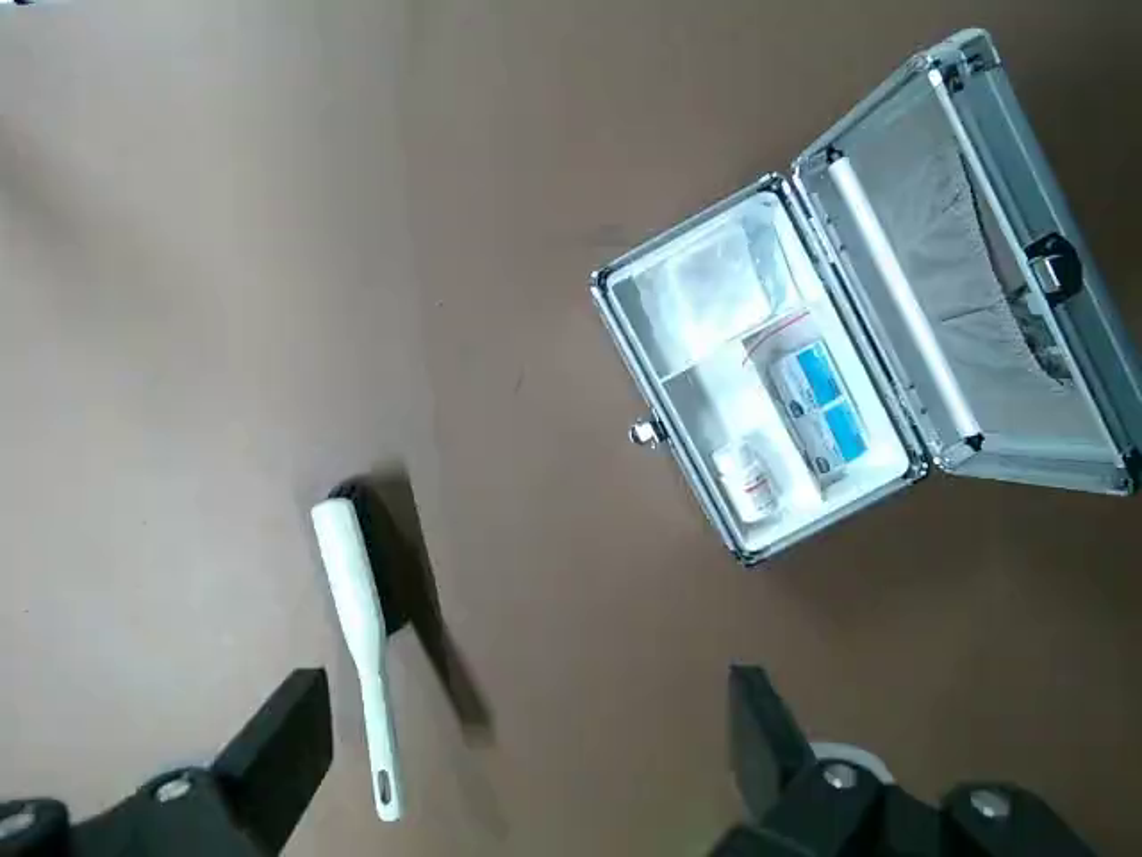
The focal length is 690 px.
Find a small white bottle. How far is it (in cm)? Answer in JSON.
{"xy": [743, 472], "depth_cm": 52.6}
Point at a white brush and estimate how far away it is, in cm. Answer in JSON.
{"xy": [334, 516], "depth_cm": 60.1}
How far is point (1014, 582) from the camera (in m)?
0.627
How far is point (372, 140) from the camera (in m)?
0.608
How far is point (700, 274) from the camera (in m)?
0.508
